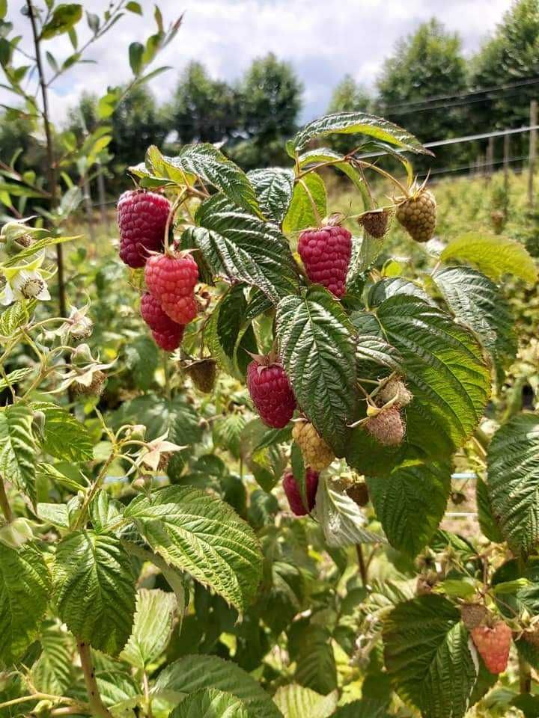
Q: I'm curious how long the raspberry cluster near 158,266 is. (in meters) Number only.
A: 0.058
Q: width check, the green leaf near 429,381 vs 0.03 meters: is it wider
Write 1 for yes and 0 for no.
A: 1
Q: Am I right that the ripe red raspberry near 141,225 is wider than 0.03 meters? Write 1 for yes and 0 for no.
A: 0
Q: i need the depth for the raspberry cluster near 158,266
(in meters) Number only.
A: 0.311
Q: What would the ripe red raspberry near 141,225 measure tip to tip (meters)? Number only.
A: 0.027
Q: Checking: how far is the green leaf near 429,381 from my camera right now (meters)? Number only.
A: 0.323
